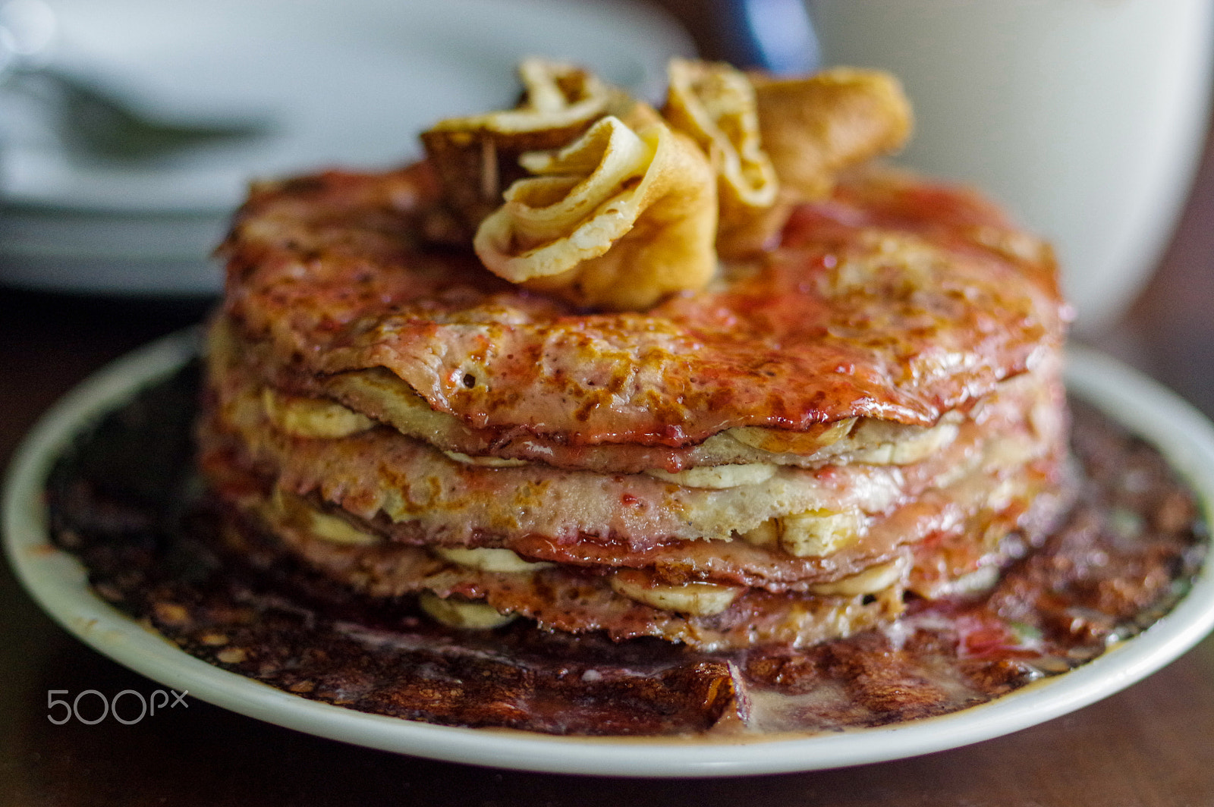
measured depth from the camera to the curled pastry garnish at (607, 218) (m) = 0.345
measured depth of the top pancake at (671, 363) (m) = 0.337
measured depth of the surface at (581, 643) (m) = 0.348
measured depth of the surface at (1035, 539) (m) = 0.398
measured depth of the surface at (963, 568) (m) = 0.374
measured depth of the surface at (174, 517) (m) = 0.405
